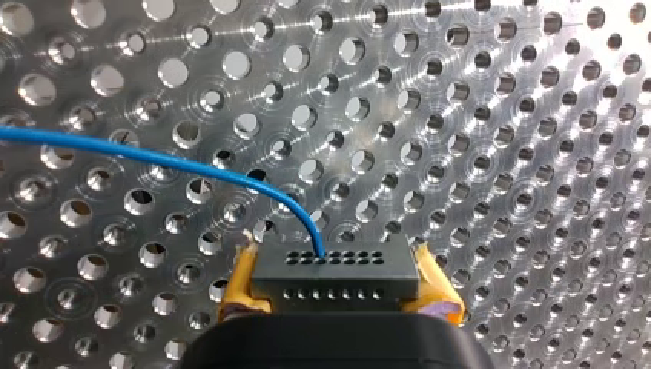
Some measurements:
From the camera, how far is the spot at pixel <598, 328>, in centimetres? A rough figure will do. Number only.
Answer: 23
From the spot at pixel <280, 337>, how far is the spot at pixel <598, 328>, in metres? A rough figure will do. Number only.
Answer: 0.21
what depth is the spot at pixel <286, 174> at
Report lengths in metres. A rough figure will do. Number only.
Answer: 0.17
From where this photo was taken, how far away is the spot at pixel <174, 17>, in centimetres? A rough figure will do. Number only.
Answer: 14
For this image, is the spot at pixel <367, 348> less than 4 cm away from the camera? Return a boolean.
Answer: false
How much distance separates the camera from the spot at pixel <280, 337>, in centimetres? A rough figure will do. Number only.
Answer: 8
